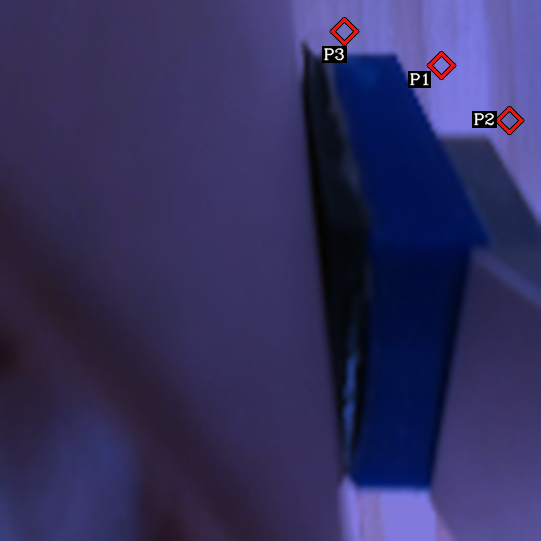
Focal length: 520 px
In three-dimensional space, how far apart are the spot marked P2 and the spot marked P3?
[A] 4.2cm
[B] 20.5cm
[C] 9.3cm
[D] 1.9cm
[B] 20.5cm

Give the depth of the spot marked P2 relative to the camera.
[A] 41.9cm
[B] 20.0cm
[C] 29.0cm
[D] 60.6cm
[D] 60.6cm

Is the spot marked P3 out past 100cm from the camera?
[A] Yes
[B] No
[B] No

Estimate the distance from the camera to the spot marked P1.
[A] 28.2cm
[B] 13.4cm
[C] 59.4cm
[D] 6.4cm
[C] 59.4cm

